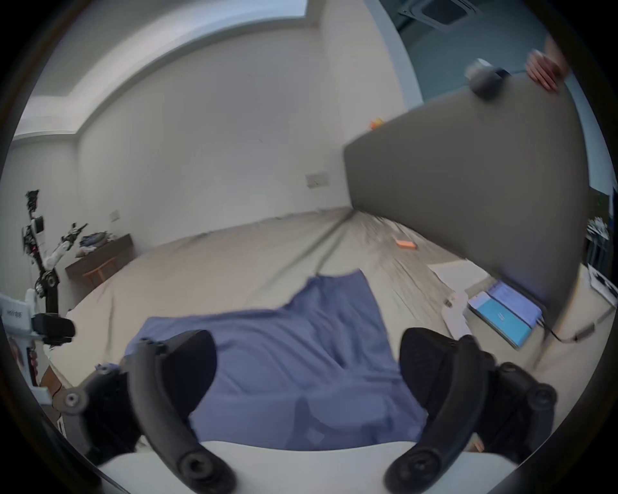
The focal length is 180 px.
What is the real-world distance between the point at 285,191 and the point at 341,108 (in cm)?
85.9

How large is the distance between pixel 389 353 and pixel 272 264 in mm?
495

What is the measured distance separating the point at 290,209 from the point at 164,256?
40.76 inches

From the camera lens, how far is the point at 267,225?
1.231 meters

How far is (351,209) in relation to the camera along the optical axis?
4.348 ft

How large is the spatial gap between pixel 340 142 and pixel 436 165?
41.76 inches

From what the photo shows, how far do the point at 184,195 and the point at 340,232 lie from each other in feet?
4.420

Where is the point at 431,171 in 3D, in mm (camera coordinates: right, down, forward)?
(409, -253, 488)

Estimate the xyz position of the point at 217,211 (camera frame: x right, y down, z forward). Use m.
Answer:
(-0.762, -0.302, 1.386)

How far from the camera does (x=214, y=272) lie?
2.156ft

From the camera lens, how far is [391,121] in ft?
1.979

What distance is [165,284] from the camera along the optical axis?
2.047ft

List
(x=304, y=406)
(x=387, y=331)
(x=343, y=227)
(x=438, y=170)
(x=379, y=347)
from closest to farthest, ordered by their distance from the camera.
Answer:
(x=304, y=406)
(x=379, y=347)
(x=387, y=331)
(x=438, y=170)
(x=343, y=227)

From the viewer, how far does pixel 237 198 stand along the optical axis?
4.518 feet

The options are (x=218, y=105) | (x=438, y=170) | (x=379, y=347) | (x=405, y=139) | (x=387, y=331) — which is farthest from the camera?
(x=218, y=105)

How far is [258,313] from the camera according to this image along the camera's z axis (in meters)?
0.405

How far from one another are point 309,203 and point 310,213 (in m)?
0.142

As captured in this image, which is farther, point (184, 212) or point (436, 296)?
point (184, 212)

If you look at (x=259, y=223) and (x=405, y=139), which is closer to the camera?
(x=405, y=139)

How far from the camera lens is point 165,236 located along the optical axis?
138.0 cm

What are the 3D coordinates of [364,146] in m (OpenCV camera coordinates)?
(0.318, -0.578, 0.920)

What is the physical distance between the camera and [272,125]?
3.989 feet

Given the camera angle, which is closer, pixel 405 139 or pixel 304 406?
pixel 304 406
